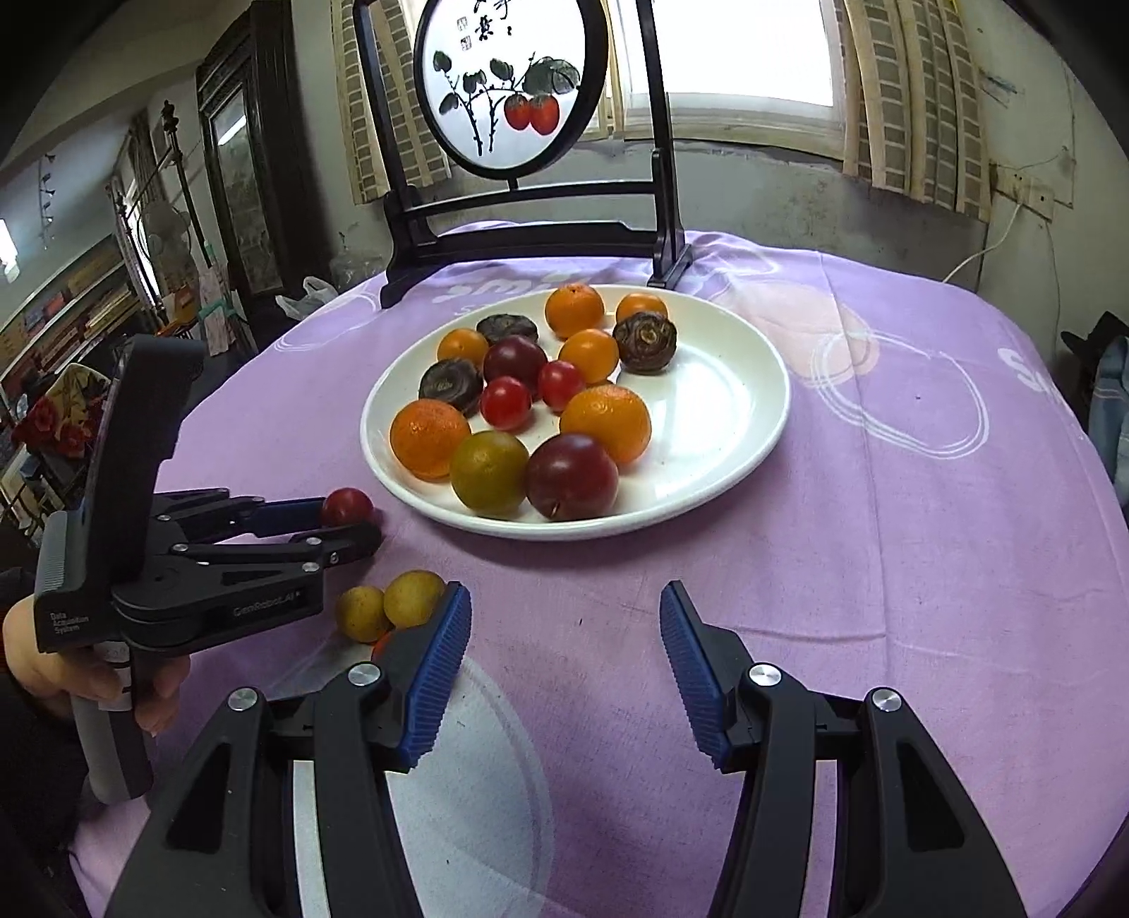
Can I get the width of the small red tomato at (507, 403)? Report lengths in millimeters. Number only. 31
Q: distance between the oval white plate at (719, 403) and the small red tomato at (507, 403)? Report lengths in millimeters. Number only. 125
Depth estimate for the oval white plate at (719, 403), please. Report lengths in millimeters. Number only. 248
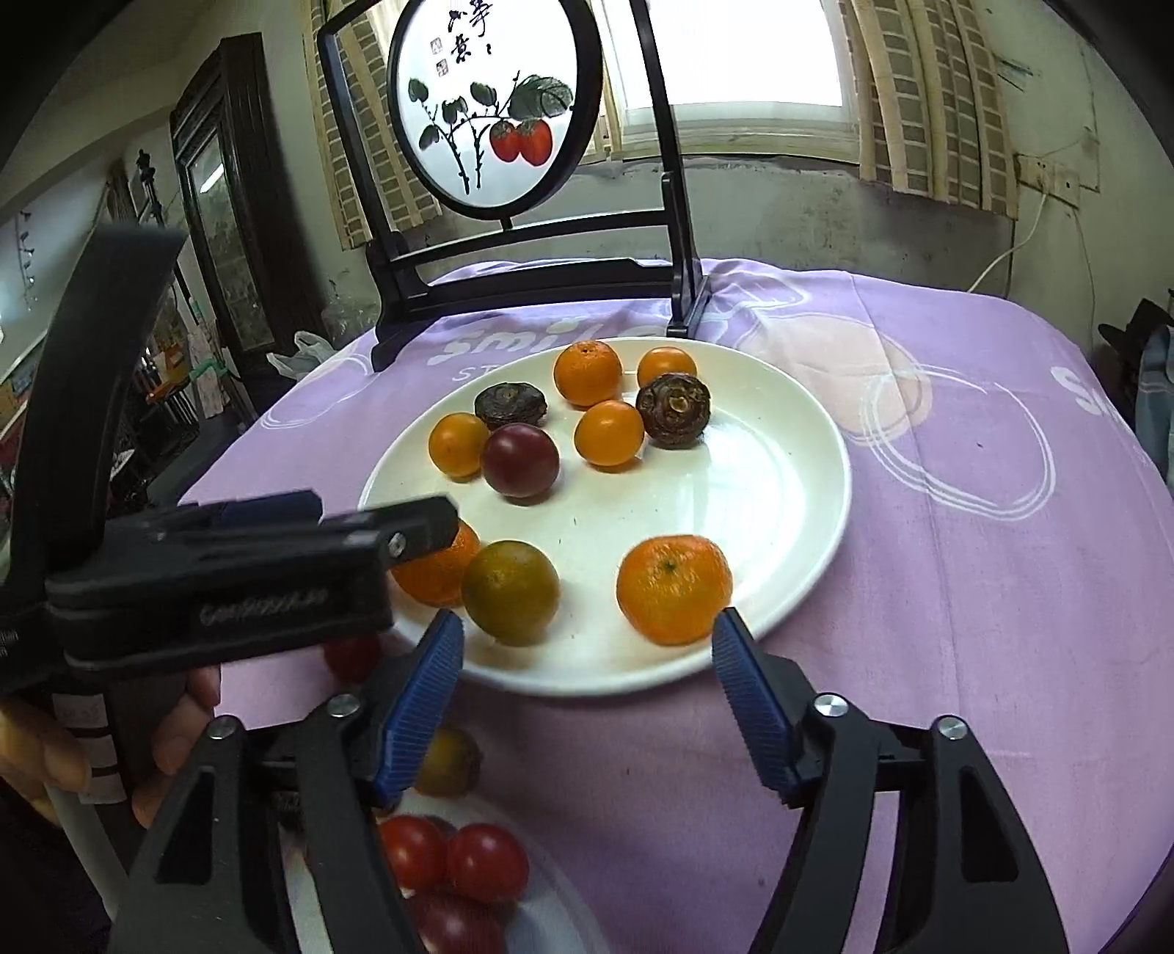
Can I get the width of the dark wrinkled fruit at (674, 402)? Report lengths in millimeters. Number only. 41
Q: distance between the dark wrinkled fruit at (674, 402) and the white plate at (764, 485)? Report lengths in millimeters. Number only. 67
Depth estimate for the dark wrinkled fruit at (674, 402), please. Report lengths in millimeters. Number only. 243
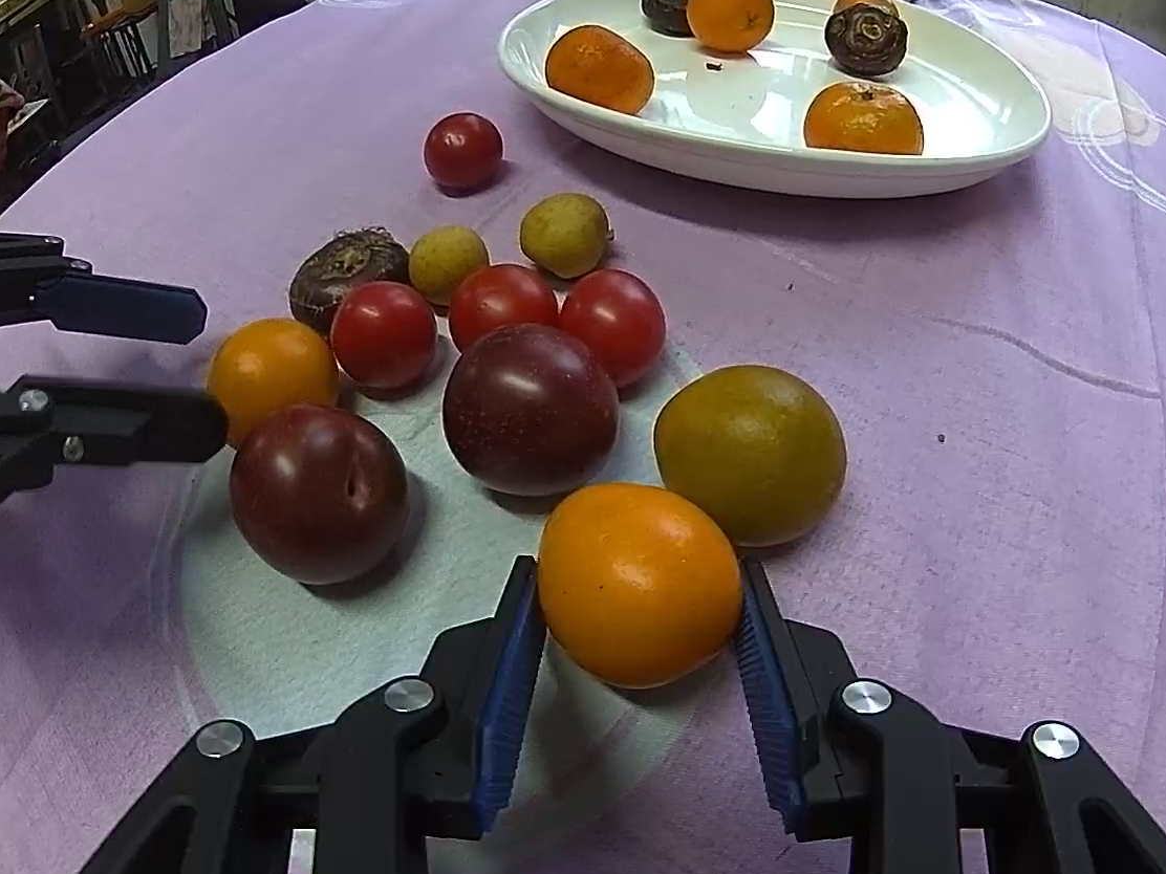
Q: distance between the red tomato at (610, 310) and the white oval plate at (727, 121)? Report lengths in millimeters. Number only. 141
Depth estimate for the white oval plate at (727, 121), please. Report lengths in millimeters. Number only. 250
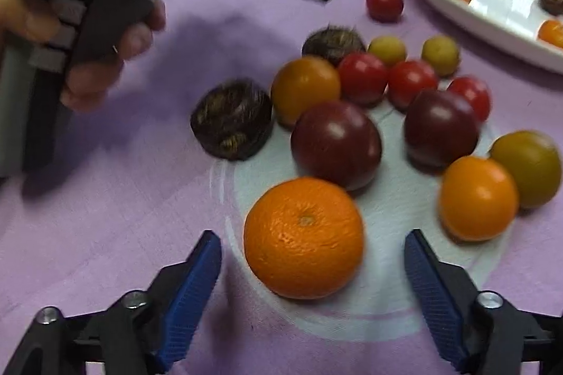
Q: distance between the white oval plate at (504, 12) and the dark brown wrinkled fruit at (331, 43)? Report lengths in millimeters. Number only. 194
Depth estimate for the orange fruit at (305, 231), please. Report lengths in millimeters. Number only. 105
